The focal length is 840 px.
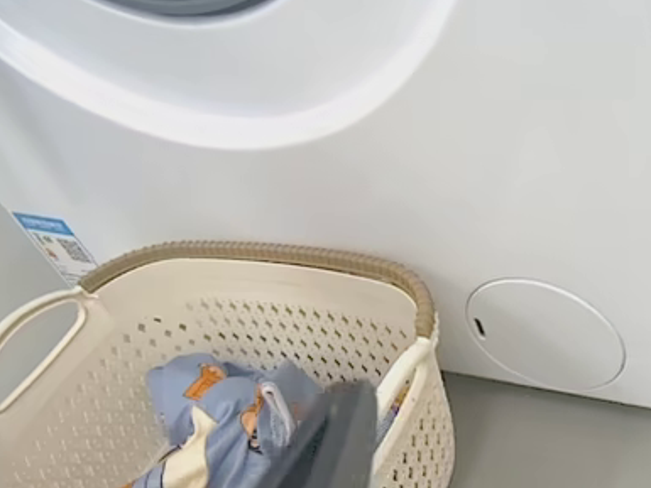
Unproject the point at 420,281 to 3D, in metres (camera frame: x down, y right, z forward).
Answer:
(0.021, 0.054, 0.483)

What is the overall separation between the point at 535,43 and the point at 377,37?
0.308 ft

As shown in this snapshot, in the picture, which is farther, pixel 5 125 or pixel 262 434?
pixel 5 125

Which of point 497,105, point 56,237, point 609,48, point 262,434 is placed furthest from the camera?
point 56,237

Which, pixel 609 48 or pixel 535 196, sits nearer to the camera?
pixel 609 48

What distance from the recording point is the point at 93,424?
60.5 centimetres

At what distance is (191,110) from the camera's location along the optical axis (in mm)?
548

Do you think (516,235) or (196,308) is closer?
(516,235)

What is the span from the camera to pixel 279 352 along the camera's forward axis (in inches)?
24.77

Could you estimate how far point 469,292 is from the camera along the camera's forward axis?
1.658 ft

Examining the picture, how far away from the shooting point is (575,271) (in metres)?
0.442

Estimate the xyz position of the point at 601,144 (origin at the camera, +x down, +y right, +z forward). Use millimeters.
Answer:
(-47, 127, 376)

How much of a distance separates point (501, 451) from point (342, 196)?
197 millimetres

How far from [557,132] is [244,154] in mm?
210

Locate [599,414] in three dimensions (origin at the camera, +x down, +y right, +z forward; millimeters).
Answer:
(113, 179, 531)

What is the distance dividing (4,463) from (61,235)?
22.2 cm

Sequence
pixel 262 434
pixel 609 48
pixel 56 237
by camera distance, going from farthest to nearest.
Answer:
pixel 56 237 > pixel 262 434 > pixel 609 48

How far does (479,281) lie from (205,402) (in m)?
0.197

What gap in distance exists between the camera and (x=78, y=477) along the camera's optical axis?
591 mm

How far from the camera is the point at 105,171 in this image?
2.038 ft

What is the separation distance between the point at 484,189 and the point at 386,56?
8.4cm

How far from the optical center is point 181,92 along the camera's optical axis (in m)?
0.543

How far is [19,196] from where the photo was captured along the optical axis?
0.715 metres
